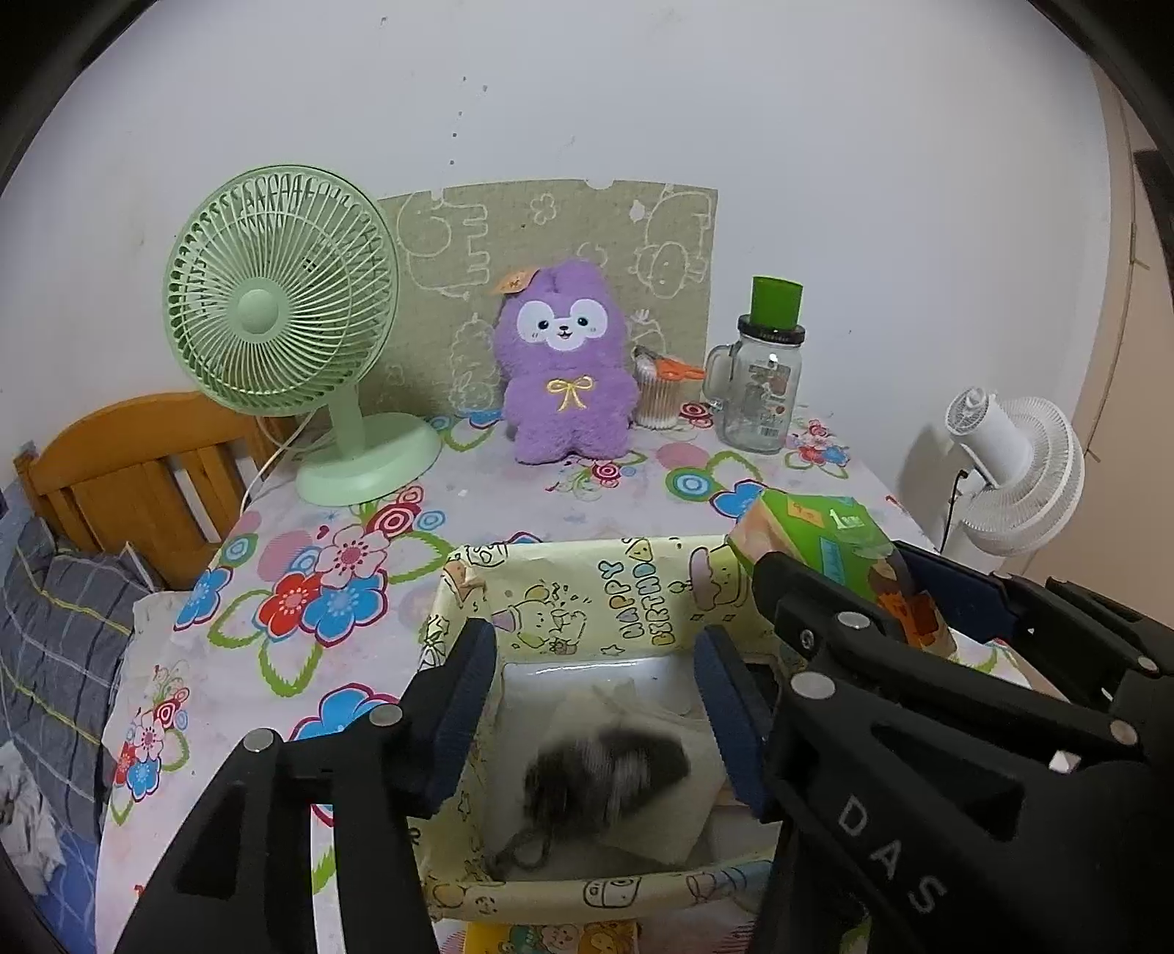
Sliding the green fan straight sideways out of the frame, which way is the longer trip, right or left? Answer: Right
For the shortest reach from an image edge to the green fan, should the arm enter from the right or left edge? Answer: Left
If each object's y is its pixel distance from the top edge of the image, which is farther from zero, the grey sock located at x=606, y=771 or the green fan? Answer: The grey sock
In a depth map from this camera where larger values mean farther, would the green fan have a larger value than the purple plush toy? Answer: No
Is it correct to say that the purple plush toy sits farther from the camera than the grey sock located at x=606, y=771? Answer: Yes
